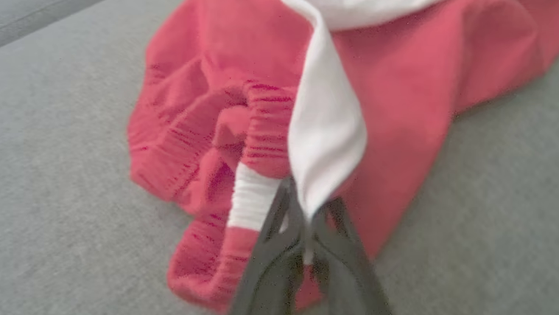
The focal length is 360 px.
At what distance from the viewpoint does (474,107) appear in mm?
162

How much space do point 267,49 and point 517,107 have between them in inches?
4.76

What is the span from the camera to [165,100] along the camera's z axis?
6.28 inches

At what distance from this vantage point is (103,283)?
0.459 feet

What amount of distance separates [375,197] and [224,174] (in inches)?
2.14

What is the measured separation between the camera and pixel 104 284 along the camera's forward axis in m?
0.140

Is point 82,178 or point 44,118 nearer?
point 82,178

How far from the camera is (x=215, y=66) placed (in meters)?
0.141

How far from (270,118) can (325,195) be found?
0.030 metres

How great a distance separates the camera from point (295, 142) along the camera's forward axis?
0.099 metres

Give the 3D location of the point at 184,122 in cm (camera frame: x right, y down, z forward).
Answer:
(-3.4, -1.3, 13.2)

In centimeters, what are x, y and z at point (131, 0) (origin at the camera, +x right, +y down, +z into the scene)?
(-12.4, -13.2, 30.8)

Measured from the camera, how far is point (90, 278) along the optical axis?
0.142m

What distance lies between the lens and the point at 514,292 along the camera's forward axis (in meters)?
0.118

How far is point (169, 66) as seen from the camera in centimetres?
17.1

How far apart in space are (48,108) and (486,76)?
0.235m

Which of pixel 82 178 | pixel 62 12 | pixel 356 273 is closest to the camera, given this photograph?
pixel 356 273

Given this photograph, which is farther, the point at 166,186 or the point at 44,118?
the point at 44,118

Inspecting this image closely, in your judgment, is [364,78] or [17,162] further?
[17,162]

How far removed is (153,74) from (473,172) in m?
0.148

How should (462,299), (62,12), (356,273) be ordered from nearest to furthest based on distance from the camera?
(356,273), (462,299), (62,12)

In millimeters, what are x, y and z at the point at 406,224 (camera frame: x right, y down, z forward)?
(49, 26, 135)

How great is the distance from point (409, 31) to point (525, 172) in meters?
0.076
